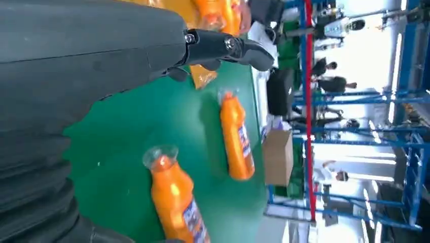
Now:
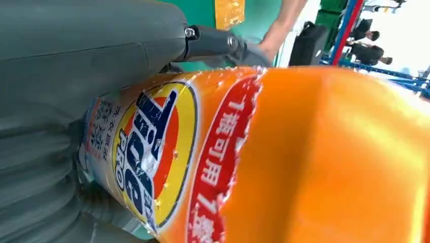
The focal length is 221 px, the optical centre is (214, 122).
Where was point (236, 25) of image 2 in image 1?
[211, 80]
